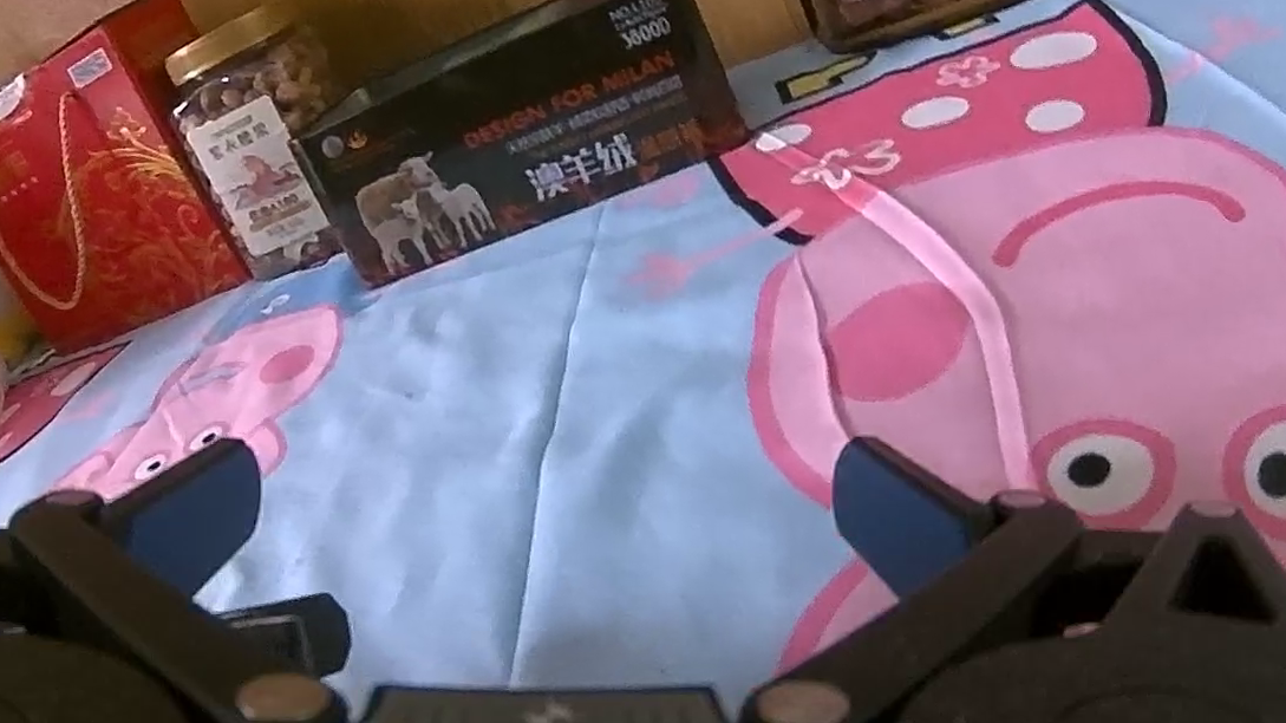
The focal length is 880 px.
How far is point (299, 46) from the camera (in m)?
0.511
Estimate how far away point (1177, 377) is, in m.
0.157
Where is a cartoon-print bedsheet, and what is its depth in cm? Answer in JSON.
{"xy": [1172, 232], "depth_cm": 19.4}
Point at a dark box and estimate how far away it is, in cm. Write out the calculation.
Pixel: (595, 93)
Edges: (323, 203), (713, 45)
Size in the image = √((713 − 323)² + (203 − 45)²) = 421 px
Physical size ≈ 19.3 cm
Distance = focal length × physical size / size in the image = 880 × 19.3 / 421 = 40.3 cm
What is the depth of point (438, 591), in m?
0.214
